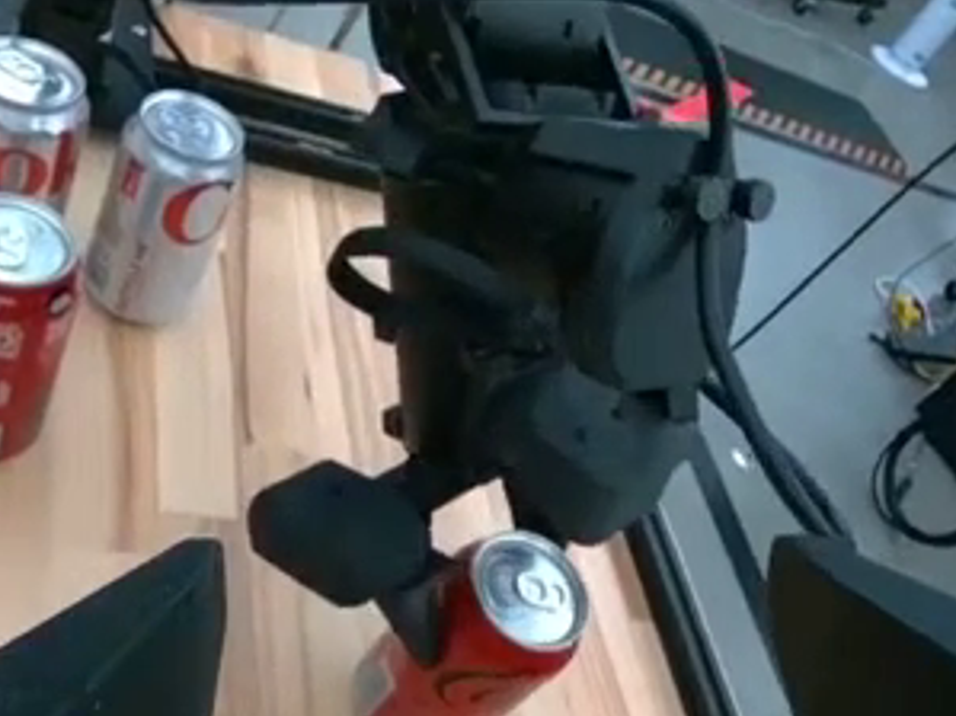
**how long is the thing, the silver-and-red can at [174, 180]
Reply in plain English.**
The longest measurement of the silver-and-red can at [174, 180] is around 0.129 m.

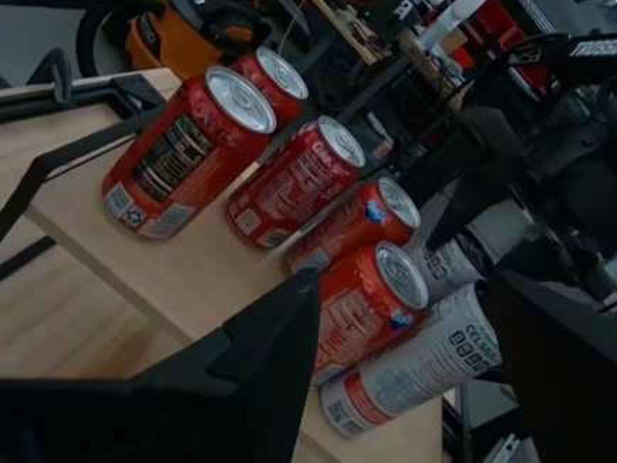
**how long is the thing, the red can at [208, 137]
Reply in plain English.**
The longest measurement of the red can at [208, 137] is around 0.126 m.

